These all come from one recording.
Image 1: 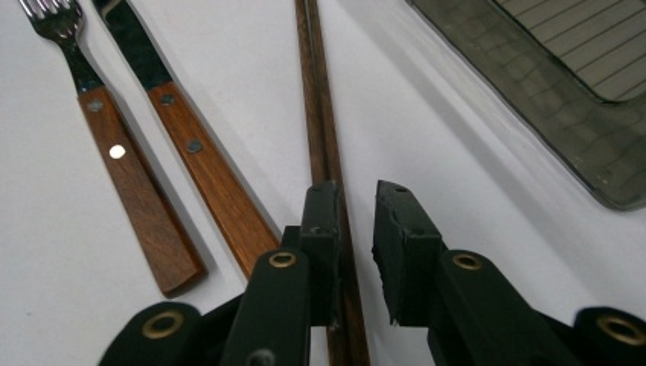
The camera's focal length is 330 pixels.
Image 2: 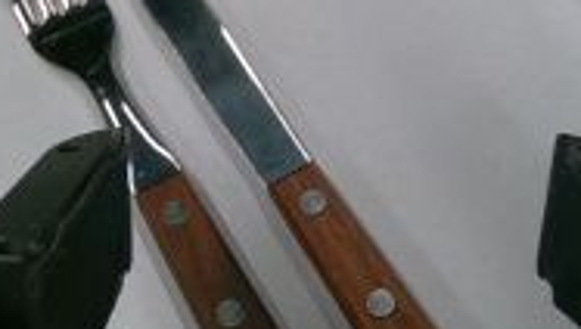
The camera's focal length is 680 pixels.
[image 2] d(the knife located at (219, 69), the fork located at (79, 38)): 41 mm.
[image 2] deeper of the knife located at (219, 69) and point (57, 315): The knife located at (219, 69).
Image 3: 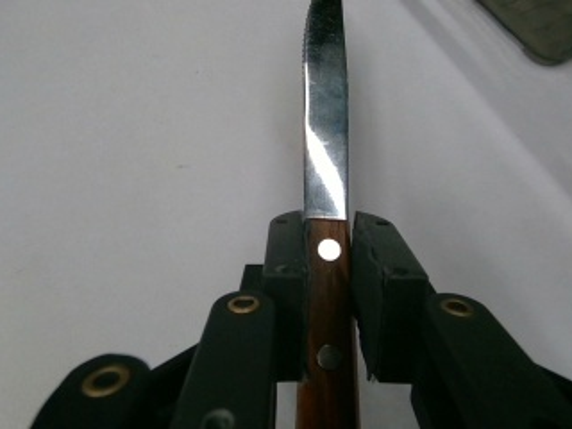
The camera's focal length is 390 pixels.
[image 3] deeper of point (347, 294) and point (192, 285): Point (192, 285).
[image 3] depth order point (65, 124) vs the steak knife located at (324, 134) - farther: Point (65, 124).
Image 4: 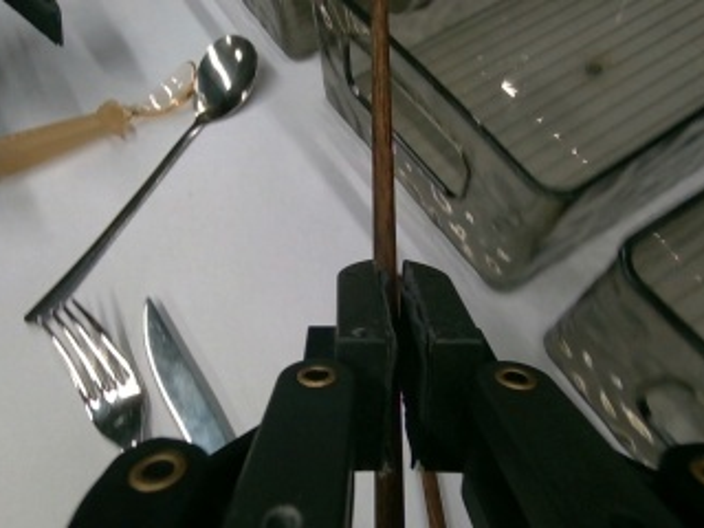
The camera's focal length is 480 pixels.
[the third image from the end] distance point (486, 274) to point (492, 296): 5 mm.
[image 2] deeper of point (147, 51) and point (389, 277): Point (147, 51).
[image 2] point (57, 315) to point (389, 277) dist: 88 mm.
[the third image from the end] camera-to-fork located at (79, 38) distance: 182 mm.
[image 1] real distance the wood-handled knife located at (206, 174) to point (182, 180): 16 mm.
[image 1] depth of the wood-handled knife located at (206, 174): 126 mm.
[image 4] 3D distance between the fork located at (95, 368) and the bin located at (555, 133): 243 mm.
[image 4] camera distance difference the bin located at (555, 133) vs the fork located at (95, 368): 38 mm.
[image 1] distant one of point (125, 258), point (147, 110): Point (147, 110).
